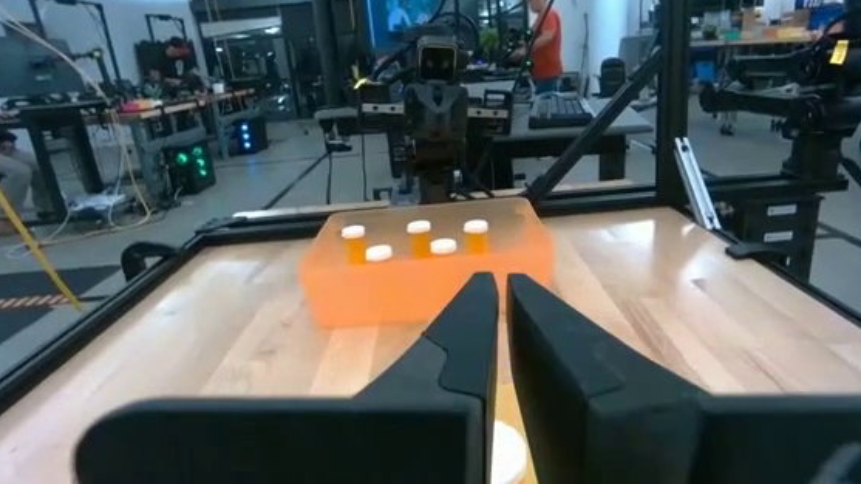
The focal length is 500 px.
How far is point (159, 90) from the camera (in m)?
4.43
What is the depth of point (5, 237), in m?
3.60
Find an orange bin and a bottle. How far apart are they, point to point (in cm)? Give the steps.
Orange bin: pixel (396, 291), depth ≈ 48.1 cm
Bottle: pixel (354, 234), depth ≈ 58.0 cm
Gap across the image ≈ 7.8 cm
Depth gap = 58.0 - 48.1 = 9.9 cm
Distance = √(gap across the image² + depth gap²) = √(7.8² + 9.9²) = 12.6 cm
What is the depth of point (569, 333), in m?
0.08
